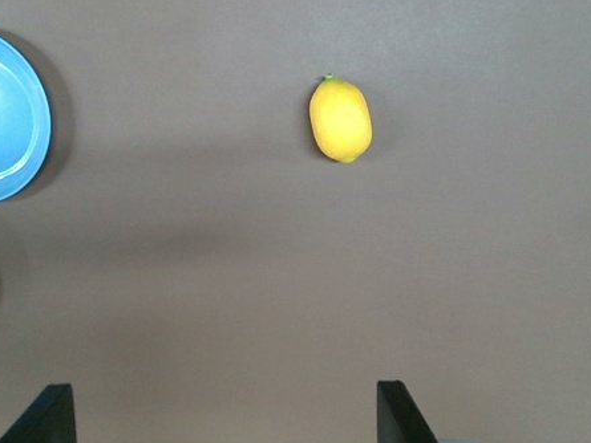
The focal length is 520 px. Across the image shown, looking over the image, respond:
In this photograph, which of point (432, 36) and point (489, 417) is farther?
point (489, 417)

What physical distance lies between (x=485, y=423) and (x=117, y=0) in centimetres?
67.1

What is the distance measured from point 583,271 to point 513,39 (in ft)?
0.923

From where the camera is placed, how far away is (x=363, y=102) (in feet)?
1.709

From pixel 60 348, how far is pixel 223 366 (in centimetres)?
21.1

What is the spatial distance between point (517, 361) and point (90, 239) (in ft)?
1.771

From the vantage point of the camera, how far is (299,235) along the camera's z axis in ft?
1.985

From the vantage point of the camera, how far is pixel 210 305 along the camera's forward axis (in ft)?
2.058

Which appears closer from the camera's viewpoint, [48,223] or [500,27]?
[500,27]

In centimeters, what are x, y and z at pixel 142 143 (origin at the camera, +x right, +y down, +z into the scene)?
(-17.5, -8.9, 57.4)

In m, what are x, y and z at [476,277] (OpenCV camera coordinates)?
(0.211, 0.066, 0.622)

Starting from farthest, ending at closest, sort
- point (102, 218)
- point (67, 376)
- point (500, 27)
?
1. point (67, 376)
2. point (102, 218)
3. point (500, 27)

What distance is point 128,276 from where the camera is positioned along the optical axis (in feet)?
2.022

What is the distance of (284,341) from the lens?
2.102ft

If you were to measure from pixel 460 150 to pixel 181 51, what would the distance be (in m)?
0.327

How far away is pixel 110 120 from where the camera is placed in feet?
1.857

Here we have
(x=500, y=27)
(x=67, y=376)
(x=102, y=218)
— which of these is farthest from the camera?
(x=67, y=376)

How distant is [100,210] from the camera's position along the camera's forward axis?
594mm

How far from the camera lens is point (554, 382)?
0.660 meters

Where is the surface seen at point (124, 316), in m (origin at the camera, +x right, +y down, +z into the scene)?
(-0.214, 0.118, 0.630)

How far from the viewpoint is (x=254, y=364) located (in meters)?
0.649

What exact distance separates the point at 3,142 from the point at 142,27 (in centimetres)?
20.9
